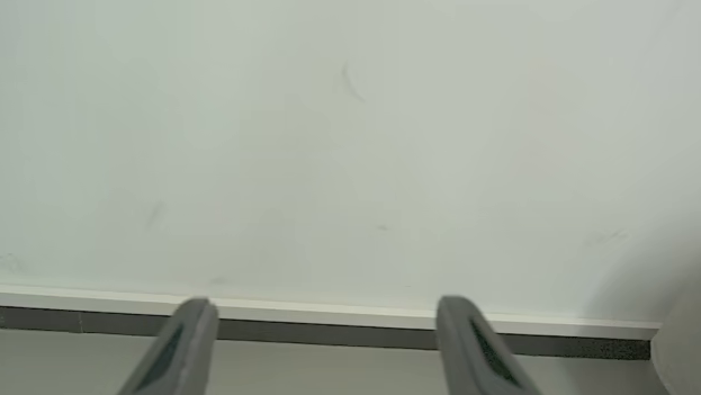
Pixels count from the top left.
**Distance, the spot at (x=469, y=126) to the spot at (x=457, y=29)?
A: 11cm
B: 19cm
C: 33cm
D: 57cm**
A

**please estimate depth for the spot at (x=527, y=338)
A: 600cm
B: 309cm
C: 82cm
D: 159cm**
C

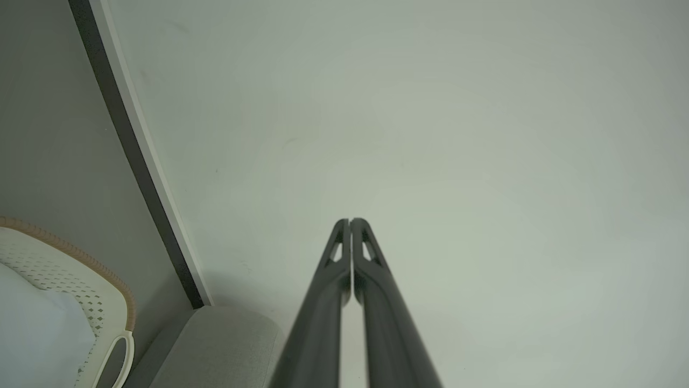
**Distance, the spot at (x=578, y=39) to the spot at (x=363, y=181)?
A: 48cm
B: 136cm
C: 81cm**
A

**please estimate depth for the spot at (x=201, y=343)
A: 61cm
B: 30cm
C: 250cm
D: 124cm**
A

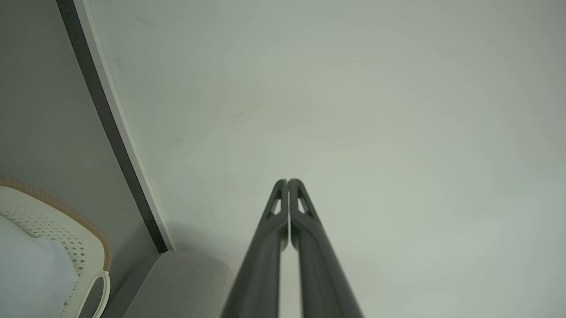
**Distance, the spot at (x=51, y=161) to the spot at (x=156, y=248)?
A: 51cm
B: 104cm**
A

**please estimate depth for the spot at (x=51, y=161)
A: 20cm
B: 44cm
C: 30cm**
B

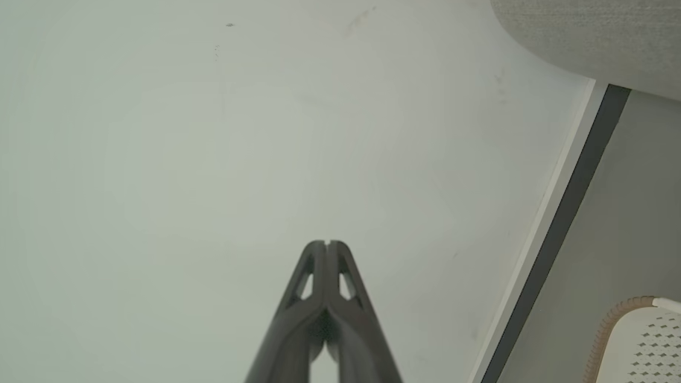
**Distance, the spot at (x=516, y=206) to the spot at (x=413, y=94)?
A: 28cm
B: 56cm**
A

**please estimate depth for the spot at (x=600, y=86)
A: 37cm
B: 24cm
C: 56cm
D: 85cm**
C

